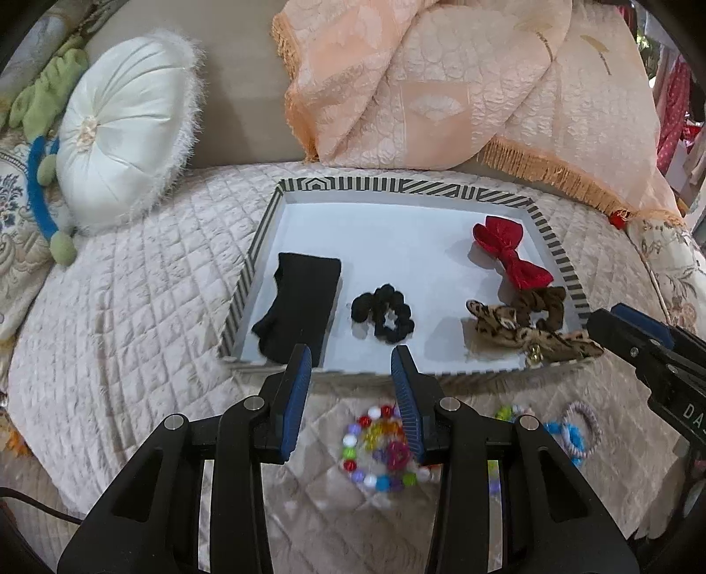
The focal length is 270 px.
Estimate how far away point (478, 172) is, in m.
0.373
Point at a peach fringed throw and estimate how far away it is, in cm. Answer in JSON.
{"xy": [381, 104], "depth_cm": 33.1}
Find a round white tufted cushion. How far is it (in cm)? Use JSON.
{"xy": [140, 140], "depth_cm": 26.3}
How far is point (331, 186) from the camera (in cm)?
30.7
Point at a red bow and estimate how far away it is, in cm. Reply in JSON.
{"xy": [498, 238], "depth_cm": 25.1}
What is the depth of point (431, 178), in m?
0.371
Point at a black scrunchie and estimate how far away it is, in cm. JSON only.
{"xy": [376, 303], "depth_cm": 21.6}
